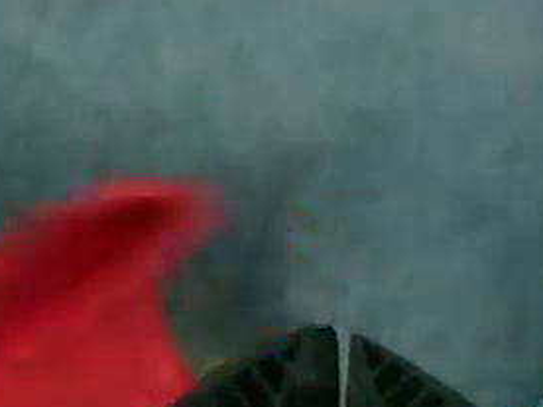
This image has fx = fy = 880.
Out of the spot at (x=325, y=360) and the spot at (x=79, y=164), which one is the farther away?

The spot at (x=79, y=164).

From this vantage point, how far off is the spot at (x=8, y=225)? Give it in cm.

34.5 centimeters.

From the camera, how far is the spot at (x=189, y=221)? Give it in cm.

34.2 centimeters.

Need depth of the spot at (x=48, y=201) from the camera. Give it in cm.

34.8 centimeters.

